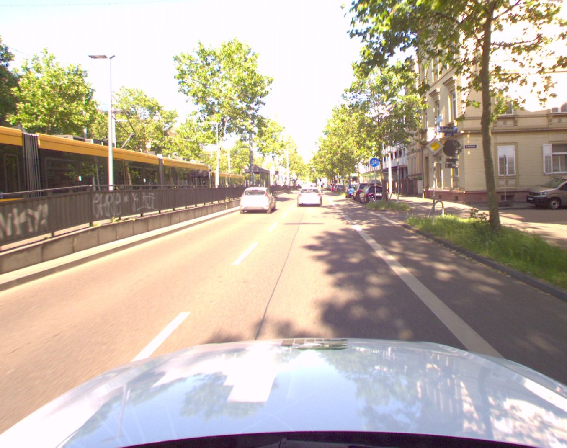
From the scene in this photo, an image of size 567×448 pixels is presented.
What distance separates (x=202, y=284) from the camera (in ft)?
21.7

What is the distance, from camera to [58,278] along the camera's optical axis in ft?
23.7

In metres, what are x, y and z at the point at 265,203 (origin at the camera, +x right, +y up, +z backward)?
(-0.87, 1.08, -21.28)

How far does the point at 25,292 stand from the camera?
20.7 ft

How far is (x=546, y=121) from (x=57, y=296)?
27.7 m

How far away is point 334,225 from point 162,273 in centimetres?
858

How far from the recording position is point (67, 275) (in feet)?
24.2

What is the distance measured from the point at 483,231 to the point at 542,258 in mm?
2693

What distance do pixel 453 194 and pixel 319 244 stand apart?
20335 mm

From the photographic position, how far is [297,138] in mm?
57811

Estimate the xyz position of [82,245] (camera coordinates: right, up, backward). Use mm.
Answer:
(-4388, -441, -9313)

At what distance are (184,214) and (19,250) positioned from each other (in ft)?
29.1

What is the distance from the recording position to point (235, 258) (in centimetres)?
882

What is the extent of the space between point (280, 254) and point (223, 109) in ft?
55.1

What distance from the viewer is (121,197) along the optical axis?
11.3 m

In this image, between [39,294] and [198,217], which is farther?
[198,217]

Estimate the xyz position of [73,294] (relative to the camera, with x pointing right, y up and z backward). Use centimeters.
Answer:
(-296, -97, -612)

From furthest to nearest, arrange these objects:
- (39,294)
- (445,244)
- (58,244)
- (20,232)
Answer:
(445,244), (58,244), (20,232), (39,294)

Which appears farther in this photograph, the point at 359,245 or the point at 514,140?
the point at 514,140

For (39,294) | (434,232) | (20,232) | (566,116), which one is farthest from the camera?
(566,116)

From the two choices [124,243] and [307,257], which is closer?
[307,257]

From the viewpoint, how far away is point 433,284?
620 centimetres

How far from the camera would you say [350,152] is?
4407 centimetres
